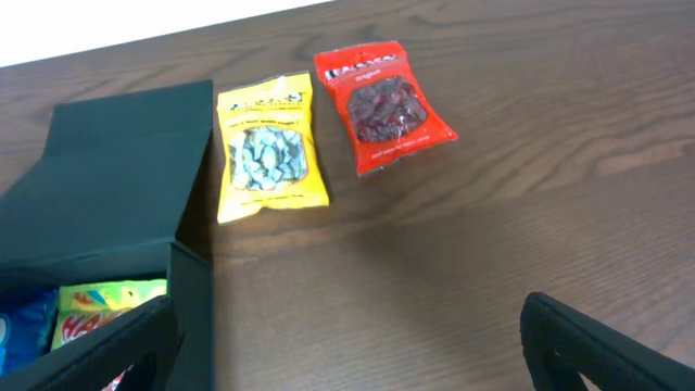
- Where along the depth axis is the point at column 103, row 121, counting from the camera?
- 16.9 inches
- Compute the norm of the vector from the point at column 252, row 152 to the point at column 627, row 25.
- 20.1 inches
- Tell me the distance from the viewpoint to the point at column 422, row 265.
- 13.3 inches
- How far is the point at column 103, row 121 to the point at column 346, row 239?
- 13.2 inches
